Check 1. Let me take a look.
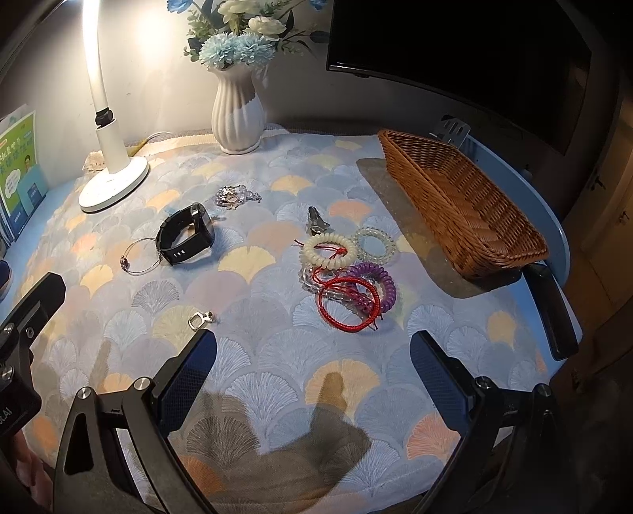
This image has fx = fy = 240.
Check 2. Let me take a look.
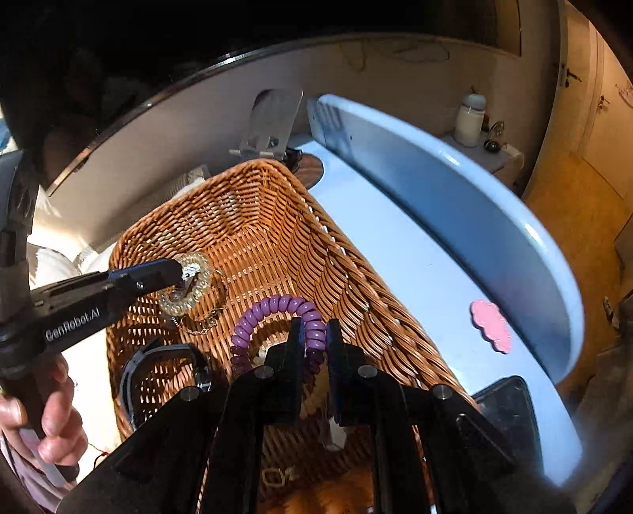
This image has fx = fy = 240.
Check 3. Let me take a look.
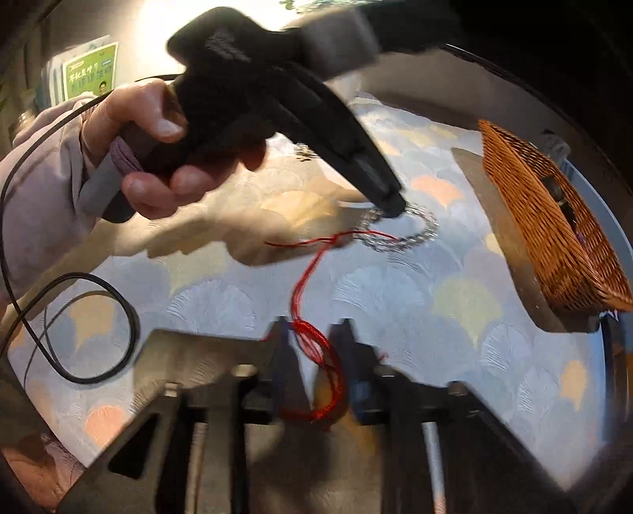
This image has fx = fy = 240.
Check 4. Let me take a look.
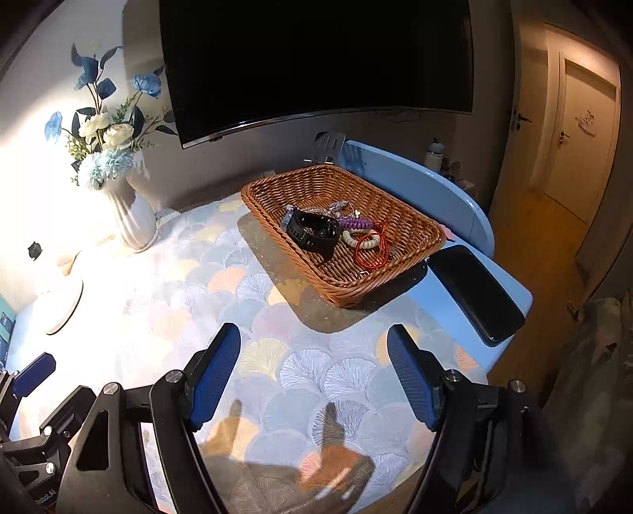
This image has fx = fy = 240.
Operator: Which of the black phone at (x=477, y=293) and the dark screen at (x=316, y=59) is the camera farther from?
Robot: The dark screen.
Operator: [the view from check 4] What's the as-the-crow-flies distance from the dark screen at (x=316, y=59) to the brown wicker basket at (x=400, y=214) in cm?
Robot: 34.6 cm.
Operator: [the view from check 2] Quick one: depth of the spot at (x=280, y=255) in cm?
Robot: 21.7 cm.
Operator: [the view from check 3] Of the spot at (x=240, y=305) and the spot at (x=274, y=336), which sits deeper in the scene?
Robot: The spot at (x=240, y=305).
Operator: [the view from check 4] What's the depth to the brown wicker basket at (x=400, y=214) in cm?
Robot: 33.7 cm.
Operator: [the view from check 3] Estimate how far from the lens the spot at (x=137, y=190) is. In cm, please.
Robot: 9.3 cm.
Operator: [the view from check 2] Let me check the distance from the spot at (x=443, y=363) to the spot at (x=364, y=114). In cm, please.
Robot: 23.4 cm.
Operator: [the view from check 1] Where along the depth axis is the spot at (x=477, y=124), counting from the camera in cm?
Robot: 49.3 cm.
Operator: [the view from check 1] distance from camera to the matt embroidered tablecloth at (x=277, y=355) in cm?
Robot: 18.3 cm.
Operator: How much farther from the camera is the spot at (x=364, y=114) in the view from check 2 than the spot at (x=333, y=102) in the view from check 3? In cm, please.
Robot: 14.5 cm.
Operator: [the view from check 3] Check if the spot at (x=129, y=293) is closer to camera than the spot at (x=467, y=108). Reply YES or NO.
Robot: YES.
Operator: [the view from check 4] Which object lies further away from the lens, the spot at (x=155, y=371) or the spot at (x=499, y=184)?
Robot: The spot at (x=499, y=184).
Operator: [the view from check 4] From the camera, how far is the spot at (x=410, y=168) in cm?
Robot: 40.8 cm.
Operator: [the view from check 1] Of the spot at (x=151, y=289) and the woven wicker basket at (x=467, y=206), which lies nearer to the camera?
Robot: The spot at (x=151, y=289).
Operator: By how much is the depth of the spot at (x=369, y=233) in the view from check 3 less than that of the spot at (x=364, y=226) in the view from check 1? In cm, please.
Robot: 11.3 cm.
